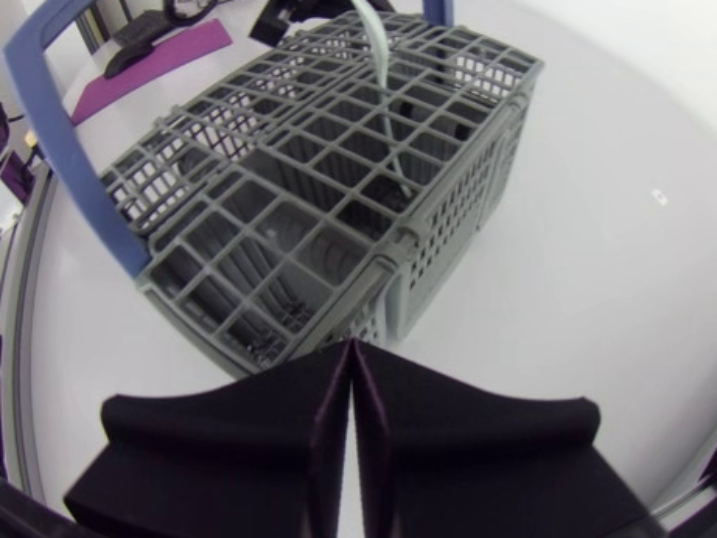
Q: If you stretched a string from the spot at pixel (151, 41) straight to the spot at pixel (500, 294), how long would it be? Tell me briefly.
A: About 90.0 centimeters, straight-line.
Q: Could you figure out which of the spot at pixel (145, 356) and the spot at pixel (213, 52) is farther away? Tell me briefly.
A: The spot at pixel (213, 52) is the farther one.
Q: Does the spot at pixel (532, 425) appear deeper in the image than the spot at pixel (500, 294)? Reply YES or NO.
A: NO
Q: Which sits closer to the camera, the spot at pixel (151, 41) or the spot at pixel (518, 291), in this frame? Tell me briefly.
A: Closer: the spot at pixel (518, 291)
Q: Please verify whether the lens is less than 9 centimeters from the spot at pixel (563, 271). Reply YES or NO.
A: NO
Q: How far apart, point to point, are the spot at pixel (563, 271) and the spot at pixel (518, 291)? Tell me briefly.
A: The distance is about 4.2 centimeters.
